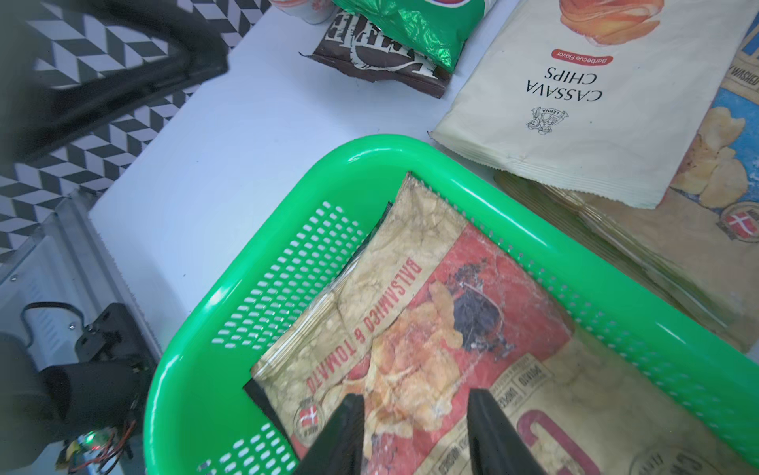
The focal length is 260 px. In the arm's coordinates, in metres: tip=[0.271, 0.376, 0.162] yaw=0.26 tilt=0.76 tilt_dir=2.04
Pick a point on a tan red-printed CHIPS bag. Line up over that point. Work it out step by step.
Tan red-printed CHIPS bag: pixel (436, 320)
Going straight down, the gripper lands at: (424, 366)
Gap right in the image ≈ 0.010 m
Gap up in the image ≈ 0.028 m
Image right, in the arm's axes = (cos(yaw), sin(yaw)) = (cos(0.26), sin(0.26)) = (0.966, 0.257)
Image up, in the arm's axes = (-sin(yaw), cos(yaw)) = (-0.257, 0.966)
Move = gap right · image right + gap up · image up = 0.010 · (0.966, 0.257) + 0.028 · (-0.257, 0.966) = (0.002, 0.030) m
New position = tip + move = (0.271, 0.376) + (0.002, 0.030) = (0.273, 0.406) m
Length of the move = √(0.002² + 0.030²) = 0.030 m
Lined up before moving (within 0.02 m)? 0.030 ≥ 0.02, so no
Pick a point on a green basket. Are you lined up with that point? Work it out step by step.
Green basket: pixel (209, 432)
Going straight down, the gripper lands at: (424, 366)
Gap right in the image ≈ -0.150 m
Gap up in the image ≈ -0.044 m
Image right, in the arm's axes = (cos(yaw), sin(yaw)) = (cos(0.26), sin(0.26)) = (0.966, 0.257)
Image up, in the arm's axes = (-sin(yaw), cos(yaw)) = (-0.257, 0.966)
Move = gap right · image right + gap up · image up = -0.150 · (0.966, 0.257) + (-0.044) · (-0.257, 0.966) = (-0.134, -0.081) m
New position = tip + move = (0.271, 0.376) + (-0.134, -0.081) = (0.137, 0.295) m
Length of the move = √((-0.134)² + (-0.081)²) = 0.157 m
Lined up (within 0.02 m)? 0.157 ≥ 0.02, so no
